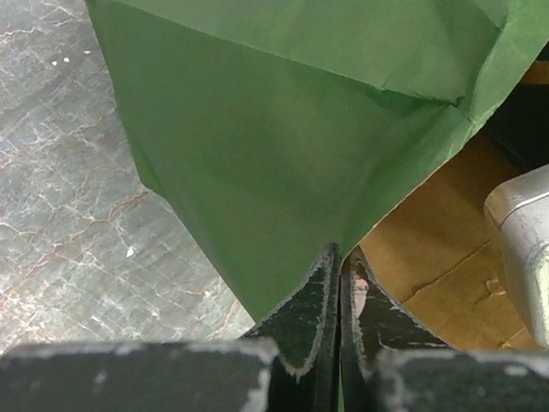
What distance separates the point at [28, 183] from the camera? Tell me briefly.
32.1 cm or so.
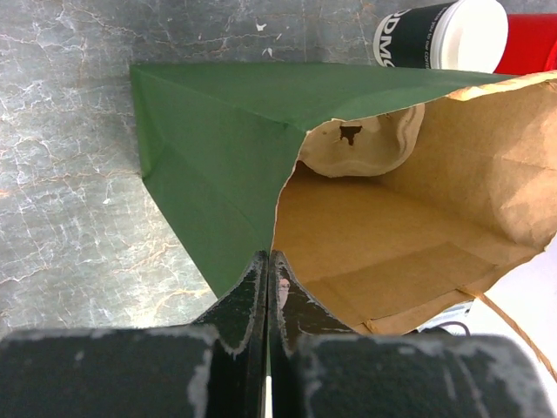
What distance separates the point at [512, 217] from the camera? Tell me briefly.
26.5 cm or so.
